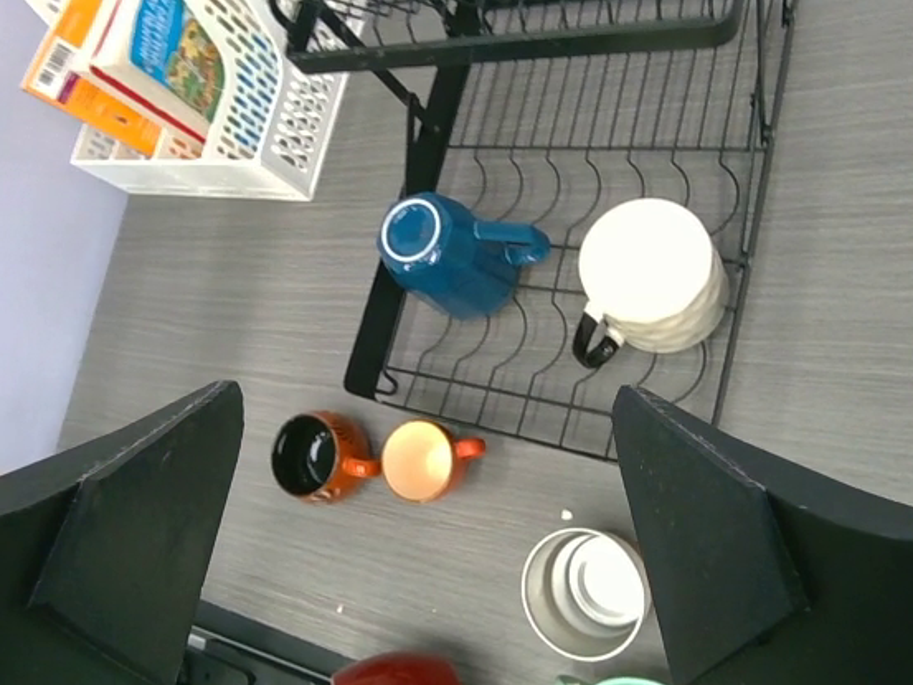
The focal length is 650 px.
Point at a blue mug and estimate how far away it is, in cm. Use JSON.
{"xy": [449, 258], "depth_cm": 45.8}
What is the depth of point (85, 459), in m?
0.092
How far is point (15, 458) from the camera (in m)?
0.774
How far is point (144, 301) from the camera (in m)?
0.793
